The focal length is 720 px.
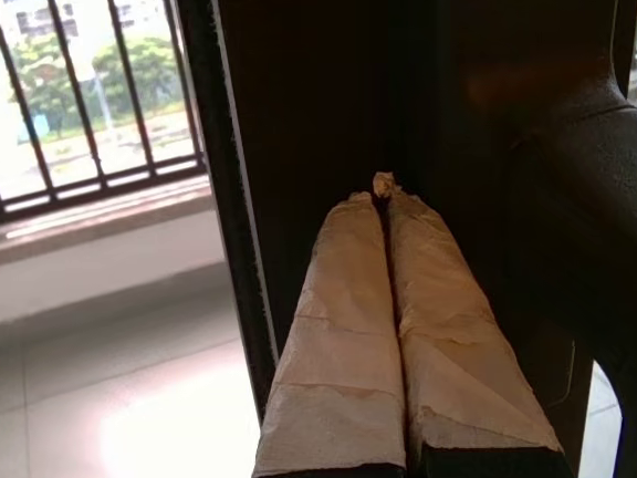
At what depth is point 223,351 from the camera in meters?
1.71

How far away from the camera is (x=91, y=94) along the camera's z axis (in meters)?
1.76

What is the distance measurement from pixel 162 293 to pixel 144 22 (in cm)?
68.6

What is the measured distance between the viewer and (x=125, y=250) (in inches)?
71.39

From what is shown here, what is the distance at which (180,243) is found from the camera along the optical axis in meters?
1.86

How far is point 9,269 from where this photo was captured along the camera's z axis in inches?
67.92

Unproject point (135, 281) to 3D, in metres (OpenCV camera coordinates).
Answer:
(-0.477, 0.111, 1.859)

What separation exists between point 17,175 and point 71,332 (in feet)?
1.36

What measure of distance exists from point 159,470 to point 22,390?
1.486ft

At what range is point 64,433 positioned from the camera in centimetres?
152.6

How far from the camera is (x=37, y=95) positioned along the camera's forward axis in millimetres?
1718

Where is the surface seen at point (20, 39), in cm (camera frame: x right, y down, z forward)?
(-68.8, -46.1, 165.3)

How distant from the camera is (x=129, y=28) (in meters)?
1.74

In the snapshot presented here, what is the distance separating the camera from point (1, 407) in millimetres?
1606

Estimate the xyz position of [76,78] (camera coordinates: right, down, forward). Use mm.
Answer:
(-586, -390, 1737)
